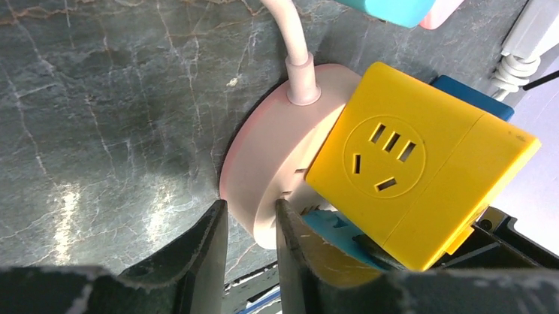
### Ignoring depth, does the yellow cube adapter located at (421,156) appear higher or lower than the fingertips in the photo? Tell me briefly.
The yellow cube adapter located at (421,156) is higher in the photo.

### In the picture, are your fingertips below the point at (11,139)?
Yes.

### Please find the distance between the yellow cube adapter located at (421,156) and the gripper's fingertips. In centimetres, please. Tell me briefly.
7.3cm away.

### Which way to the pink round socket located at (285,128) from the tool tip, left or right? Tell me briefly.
Right, that's it.

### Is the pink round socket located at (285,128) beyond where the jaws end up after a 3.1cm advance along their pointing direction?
no

